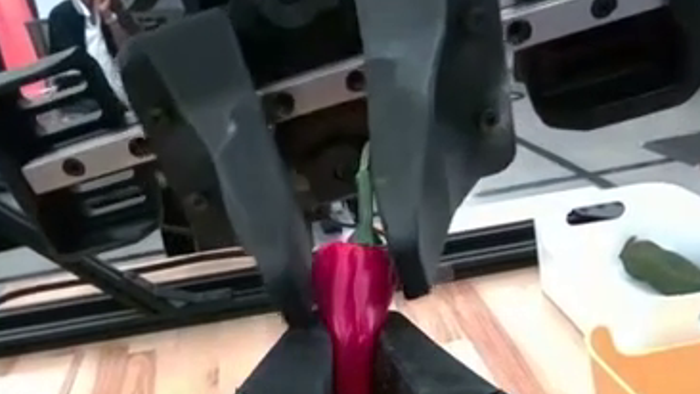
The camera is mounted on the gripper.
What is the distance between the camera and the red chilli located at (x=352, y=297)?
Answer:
10 cm
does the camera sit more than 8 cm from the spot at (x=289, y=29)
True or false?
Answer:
true
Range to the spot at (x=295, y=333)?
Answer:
9 cm
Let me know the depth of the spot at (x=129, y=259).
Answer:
78 cm
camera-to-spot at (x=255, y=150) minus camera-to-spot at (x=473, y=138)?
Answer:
-3 cm
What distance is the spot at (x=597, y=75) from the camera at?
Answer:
18 cm
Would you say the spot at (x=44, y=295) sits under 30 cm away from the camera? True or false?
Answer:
false
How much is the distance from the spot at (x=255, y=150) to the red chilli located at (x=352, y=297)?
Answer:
4 cm
